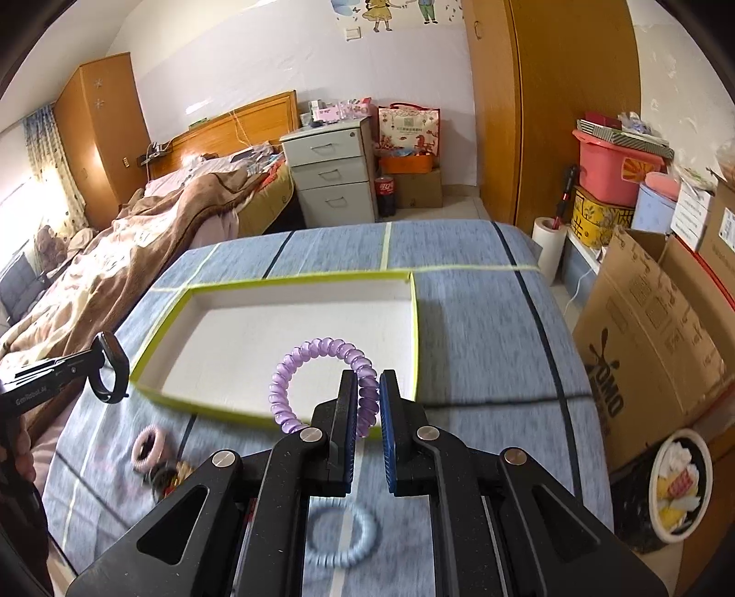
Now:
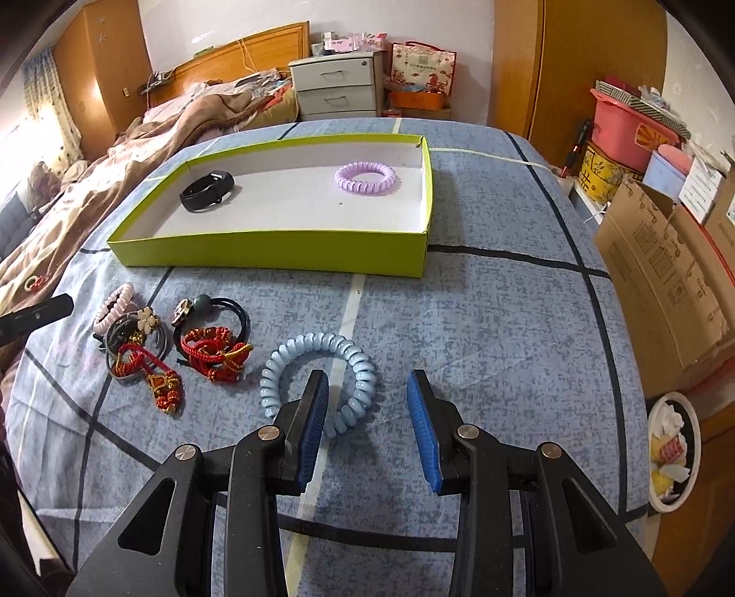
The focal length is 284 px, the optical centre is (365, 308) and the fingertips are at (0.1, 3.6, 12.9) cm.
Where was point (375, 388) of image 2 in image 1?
[376, 533]
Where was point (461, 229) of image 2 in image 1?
[448, 378]
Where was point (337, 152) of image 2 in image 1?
[332, 290]
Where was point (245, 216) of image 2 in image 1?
[254, 368]
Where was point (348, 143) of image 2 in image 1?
[341, 282]
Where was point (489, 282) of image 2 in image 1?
[469, 437]
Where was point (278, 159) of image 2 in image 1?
[276, 296]
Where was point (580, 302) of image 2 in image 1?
[554, 437]
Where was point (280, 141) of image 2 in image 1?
[275, 275]
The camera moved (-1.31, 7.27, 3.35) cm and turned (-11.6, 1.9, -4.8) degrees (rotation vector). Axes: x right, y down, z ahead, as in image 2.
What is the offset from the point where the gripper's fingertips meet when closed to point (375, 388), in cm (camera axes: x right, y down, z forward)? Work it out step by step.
Match in image 1: (376, 533)
Lens distortion: too large to triangulate
Depth by eye ≈ 12.5 cm
Right of the camera = (x - centre x) × depth / focal length = (375 - 365) × 12.5 / 284 = 0.4 cm
Down from the camera = (y - centre y) × depth / focal length = (388 - 308) × 12.5 / 284 = 3.5 cm
From the fingertips = (right, down, depth) - fingertips = (0.4, 3.5, 12.5) - (0.1, 3.6, 12.9) = (0.3, -0.1, -0.4) cm
Between the fingers? yes
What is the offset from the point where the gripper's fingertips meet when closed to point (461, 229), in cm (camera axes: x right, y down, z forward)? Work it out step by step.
Match in image 1: (448, 378)
Lens distortion: too large to triangulate
Depth by eye ≈ 18.5 cm
Right of the camera ≈ 6.7 cm
Down from the camera ≈ -5.5 cm
From the fingertips = (right, down, depth) - fingertips = (6.7, -5.5, 18.5) - (0.1, 3.6, 12.9) = (6.6, -9.1, 5.6) cm
Between the fingers? no
